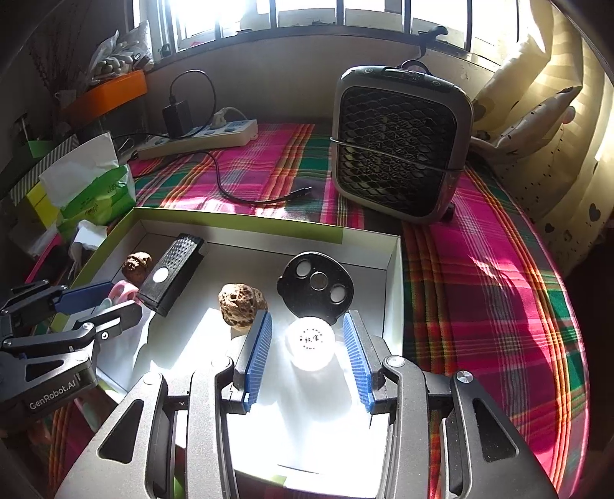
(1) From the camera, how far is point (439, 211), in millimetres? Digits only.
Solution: 172
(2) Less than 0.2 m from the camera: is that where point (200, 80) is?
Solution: no
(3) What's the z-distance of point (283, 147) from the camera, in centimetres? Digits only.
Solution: 32.8
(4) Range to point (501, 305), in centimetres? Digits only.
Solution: 14.0
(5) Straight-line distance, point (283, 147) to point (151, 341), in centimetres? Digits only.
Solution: 30.6
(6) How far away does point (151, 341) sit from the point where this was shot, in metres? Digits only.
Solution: 0.134
